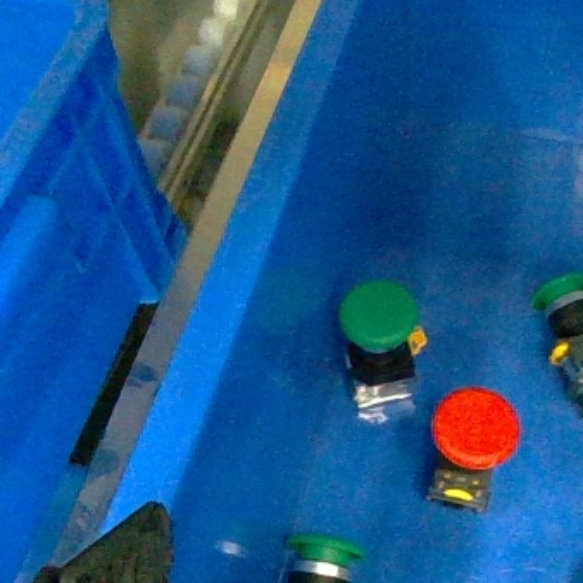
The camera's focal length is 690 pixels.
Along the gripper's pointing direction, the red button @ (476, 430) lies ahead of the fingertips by 17.2 cm.
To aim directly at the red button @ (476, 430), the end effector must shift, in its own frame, down.
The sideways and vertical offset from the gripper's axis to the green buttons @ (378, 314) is 1.0 cm left and 7.0 cm down.
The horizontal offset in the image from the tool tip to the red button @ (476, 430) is 3.3 cm right.
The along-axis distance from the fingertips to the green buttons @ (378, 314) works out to 22.3 cm.
